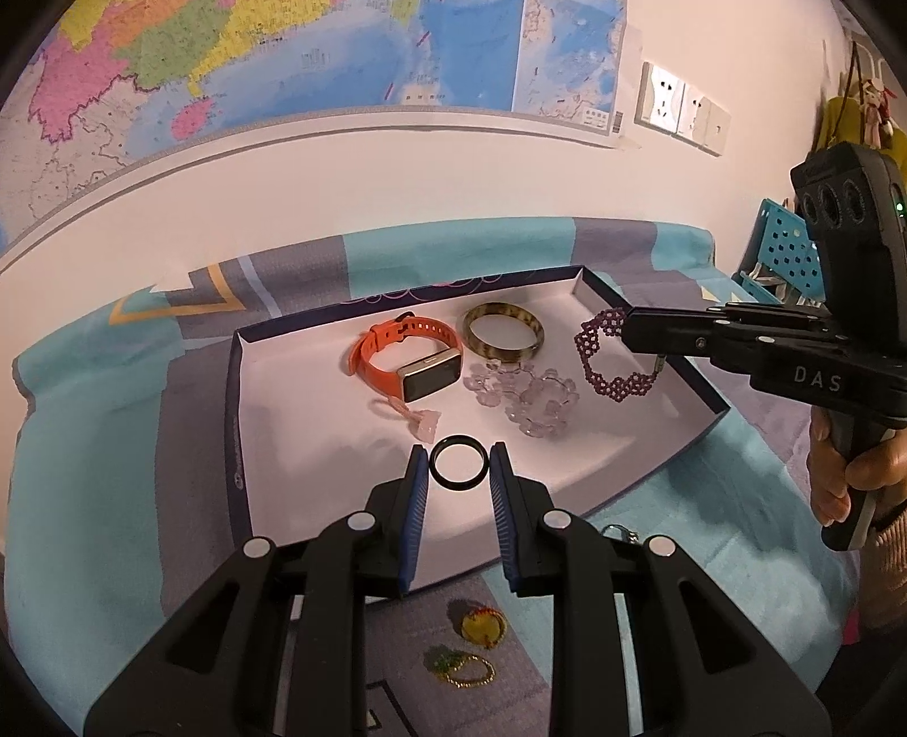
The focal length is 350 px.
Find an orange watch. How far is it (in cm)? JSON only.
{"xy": [417, 380], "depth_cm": 20.3}
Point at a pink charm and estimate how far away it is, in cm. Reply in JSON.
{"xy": [423, 420], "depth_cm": 19.6}
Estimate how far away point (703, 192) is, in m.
0.43
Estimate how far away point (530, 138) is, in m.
0.29
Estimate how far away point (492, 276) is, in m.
0.27
